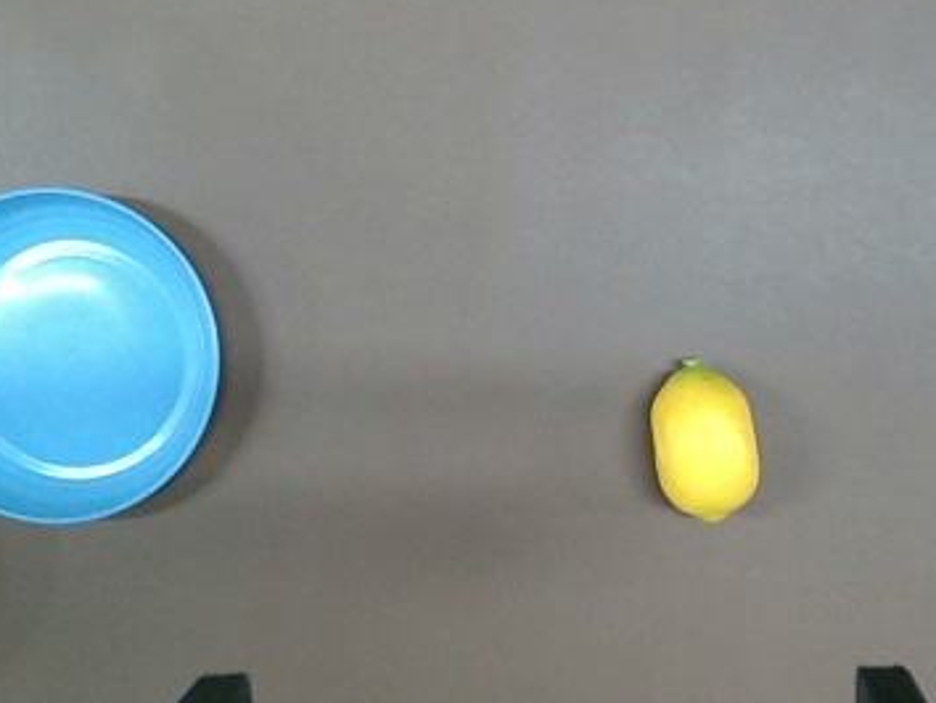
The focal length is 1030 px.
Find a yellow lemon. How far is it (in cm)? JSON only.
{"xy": [707, 440], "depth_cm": 56.3}
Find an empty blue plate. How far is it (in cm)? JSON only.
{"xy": [54, 355], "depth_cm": 60.9}
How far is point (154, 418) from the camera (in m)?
0.608
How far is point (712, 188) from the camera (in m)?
0.612
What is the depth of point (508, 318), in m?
0.617
